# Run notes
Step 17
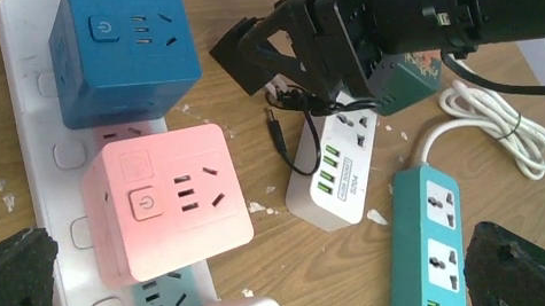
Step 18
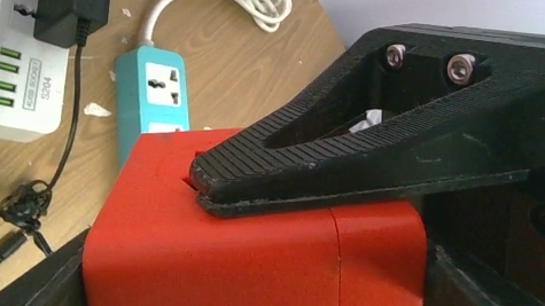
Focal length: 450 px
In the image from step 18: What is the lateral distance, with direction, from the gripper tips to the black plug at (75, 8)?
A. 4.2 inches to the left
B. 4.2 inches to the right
A
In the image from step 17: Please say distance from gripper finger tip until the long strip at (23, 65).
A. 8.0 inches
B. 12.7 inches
A
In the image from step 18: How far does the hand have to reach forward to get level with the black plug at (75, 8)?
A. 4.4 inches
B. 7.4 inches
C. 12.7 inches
B
